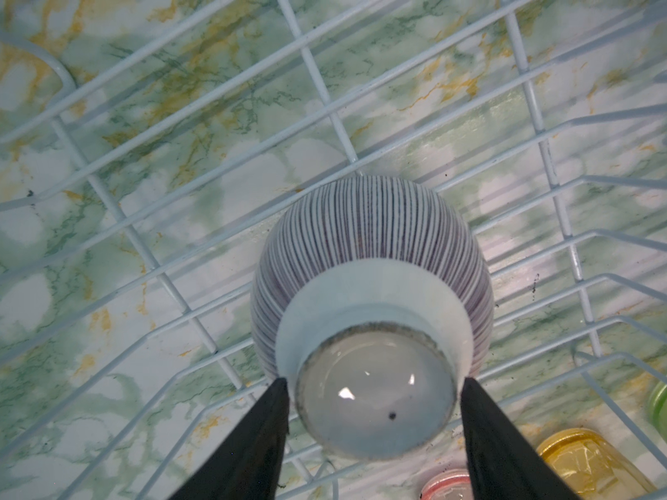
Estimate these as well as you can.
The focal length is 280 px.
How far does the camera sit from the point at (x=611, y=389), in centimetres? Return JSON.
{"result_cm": 17.6}
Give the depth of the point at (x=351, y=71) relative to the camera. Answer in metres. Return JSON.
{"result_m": 0.134}
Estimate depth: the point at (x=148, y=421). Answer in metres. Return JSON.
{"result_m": 0.216}
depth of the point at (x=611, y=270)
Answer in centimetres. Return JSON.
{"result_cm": 15.0}
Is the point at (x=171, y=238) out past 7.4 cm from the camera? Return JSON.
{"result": true}
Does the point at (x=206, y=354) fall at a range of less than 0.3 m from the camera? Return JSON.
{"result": true}
